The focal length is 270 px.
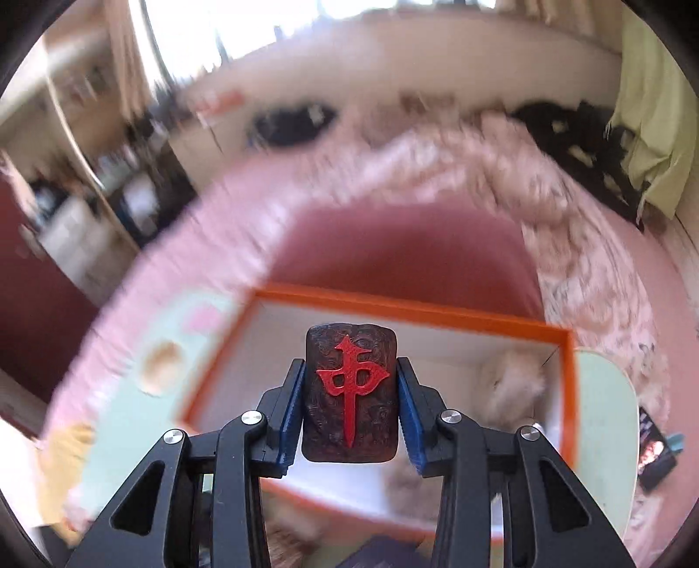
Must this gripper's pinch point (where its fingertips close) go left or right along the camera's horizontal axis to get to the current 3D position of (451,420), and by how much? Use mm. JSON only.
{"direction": "right", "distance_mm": 28}

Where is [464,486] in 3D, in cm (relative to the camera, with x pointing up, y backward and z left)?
(-4.3, -4.8, -2.6)

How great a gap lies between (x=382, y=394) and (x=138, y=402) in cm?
32.1

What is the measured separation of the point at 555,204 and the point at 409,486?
57.1cm

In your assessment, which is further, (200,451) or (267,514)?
(267,514)

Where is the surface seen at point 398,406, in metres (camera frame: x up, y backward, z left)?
(-0.039, -0.095, -0.017)

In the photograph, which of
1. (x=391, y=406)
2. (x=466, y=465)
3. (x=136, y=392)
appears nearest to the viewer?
(x=466, y=465)

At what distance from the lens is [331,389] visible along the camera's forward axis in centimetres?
9.3

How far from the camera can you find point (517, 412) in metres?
0.176

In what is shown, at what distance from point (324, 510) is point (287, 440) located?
146 millimetres

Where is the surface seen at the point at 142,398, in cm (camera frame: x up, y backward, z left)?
(-11.7, -23.9, 25.6)

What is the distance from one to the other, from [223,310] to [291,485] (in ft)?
0.762

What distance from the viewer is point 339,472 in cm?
18.2

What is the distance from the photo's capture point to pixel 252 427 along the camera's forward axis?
0.069 meters

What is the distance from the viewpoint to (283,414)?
77mm

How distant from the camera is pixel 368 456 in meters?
0.088

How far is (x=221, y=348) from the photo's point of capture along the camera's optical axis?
200 millimetres

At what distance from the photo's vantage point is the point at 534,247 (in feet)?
1.358

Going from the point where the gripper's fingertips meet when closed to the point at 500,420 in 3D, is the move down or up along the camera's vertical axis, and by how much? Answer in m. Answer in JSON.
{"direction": "down", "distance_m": 0.060}

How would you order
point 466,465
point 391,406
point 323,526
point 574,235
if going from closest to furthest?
point 466,465, point 391,406, point 323,526, point 574,235

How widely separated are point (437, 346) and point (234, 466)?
189 millimetres

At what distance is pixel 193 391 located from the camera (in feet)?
0.556

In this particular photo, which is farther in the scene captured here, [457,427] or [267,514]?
[267,514]

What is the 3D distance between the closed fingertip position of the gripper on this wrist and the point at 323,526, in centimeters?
13.4

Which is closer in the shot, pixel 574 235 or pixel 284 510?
pixel 284 510

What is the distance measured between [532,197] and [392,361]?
53.8 centimetres

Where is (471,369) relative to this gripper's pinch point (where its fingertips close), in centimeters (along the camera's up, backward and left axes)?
(-2.3, -9.1, -10.5)
